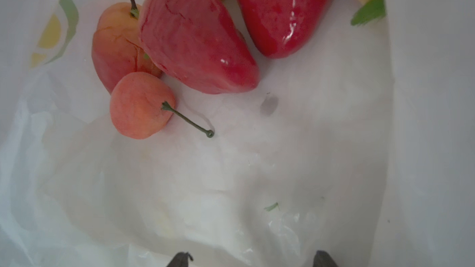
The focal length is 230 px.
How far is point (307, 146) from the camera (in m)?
0.108
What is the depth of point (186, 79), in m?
0.119
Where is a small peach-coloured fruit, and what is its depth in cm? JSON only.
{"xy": [140, 93], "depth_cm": 13.6}
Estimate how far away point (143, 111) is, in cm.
13.7
